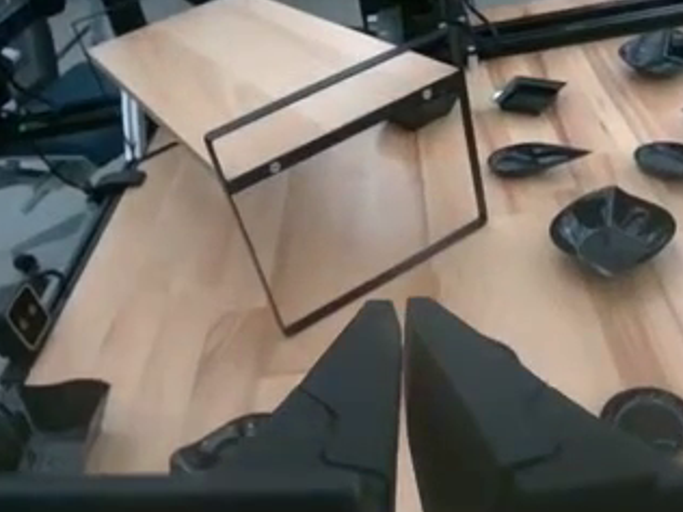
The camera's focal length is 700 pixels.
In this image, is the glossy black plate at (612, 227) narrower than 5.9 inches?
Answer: Yes.
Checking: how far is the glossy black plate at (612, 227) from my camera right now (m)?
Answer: 0.527 meters.
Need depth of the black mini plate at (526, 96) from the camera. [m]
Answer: 0.758 meters.
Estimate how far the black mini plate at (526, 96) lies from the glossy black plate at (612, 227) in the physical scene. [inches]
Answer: 10.6 inches.
